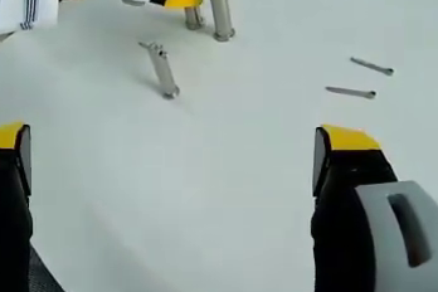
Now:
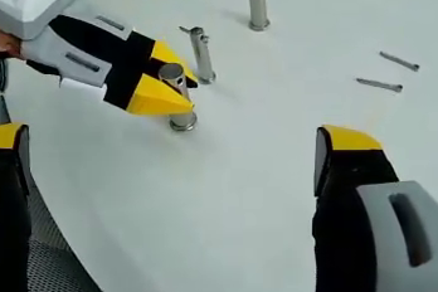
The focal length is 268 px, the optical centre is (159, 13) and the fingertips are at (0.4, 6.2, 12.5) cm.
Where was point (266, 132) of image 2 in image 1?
[231, 147]
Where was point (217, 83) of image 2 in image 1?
[180, 98]
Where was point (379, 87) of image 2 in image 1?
[350, 95]
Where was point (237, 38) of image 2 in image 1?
[201, 49]
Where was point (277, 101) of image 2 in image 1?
[242, 114]
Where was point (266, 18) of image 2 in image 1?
[231, 28]
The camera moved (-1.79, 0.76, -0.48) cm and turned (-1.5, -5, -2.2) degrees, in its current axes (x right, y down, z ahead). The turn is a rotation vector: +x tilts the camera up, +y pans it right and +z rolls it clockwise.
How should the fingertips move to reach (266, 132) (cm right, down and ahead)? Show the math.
Same point in image 1: (231, 147)
Lens distortion: too large to triangulate
Depth ≈ 19.5 cm
Right of the camera ≈ 8.9 cm
Down from the camera ≈ 9.9 cm
Offset = (right, down, depth) - fingertips = (8.9, 9.9, 19.5) - (0.4, 6.2, 12.5) = (8.5, 3.7, 7.0) cm
Would closing now pinch that exact spot? no
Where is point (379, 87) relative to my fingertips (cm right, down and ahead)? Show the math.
Same point in image 1: (350, 95)
Lens distortion: significant, but it mostly cancels in the depth
Corrected for the turn = (350, 95) rotated by (1.5, 5, 2.2) degrees = (382, 101)
Disparity in y = 101 - 87 = 14 px
Pixels from centre = 101 - 13 = 88 px
Depth = (focal length · move down - pixels from centre · move ahead) / disparity = (268 · 0.76 - 88 · (-0.48)) / 14 = (203.68 - (-42.24)) / 14 = 245.92 / 14 = 17.6 cm
Right of the camera ≈ 20.1 cm
Down from the camera ≈ 6.8 cm
Offset = (right, down, depth) - fingertips = (20.1, 6.8, 17.6) - (0.4, 6.2, 12.5) = (19.7, 0.6, 5.1) cm
Would closing now pinch that exact spot? no
